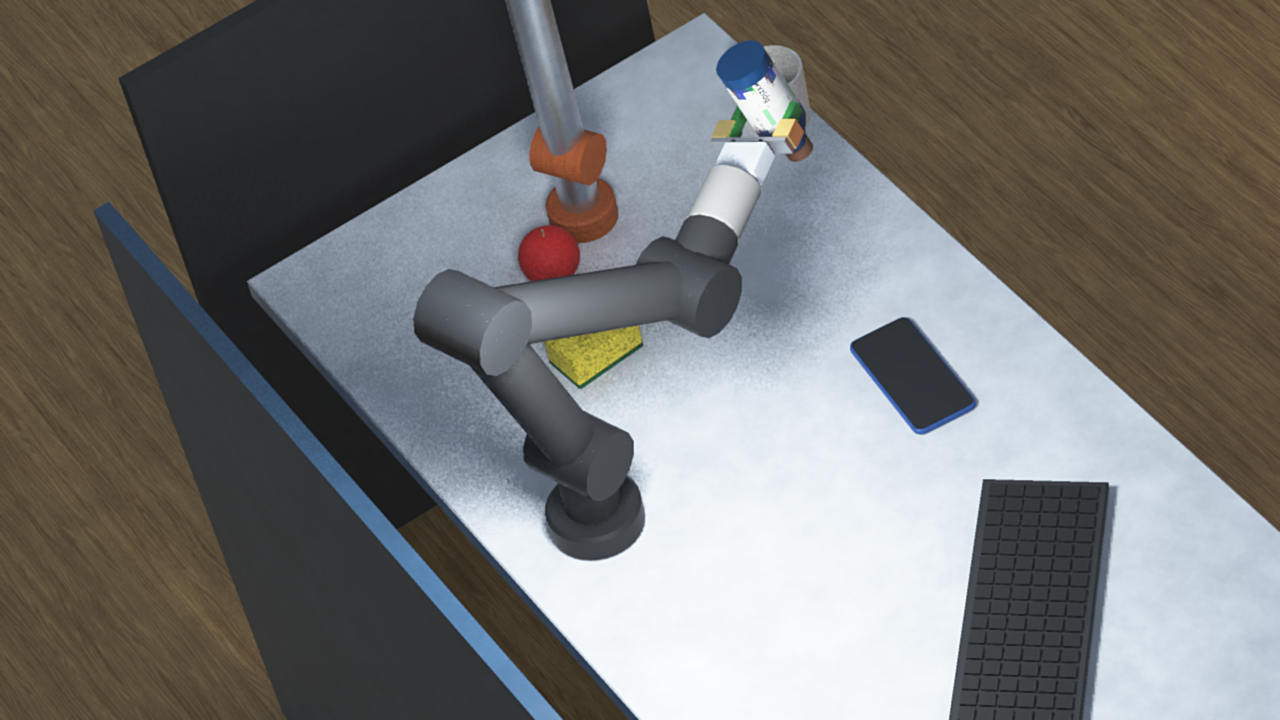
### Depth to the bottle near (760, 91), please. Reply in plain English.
Roughly 409 cm from the viewpoint.

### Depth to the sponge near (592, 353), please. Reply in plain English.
Roughly 429 cm from the viewpoint.

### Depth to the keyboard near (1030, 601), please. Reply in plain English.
Roughly 400 cm from the viewpoint.

